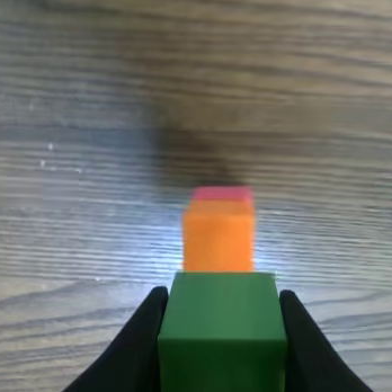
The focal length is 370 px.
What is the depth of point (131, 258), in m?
0.216
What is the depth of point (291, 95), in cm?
19.6
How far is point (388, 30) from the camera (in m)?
0.191
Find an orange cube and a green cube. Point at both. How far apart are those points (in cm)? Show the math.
Orange cube: pixel (218, 241), depth ≈ 13.3 cm
Green cube: pixel (223, 316), depth ≈ 8.0 cm
Difference across the image ≈ 1.0 cm
Depth difference = 13.3 - 8.0 = 5.3 cm
Distance = √(difference across the image² + depth difference²) = √(1.0² + 5.3²) = 5.4 cm
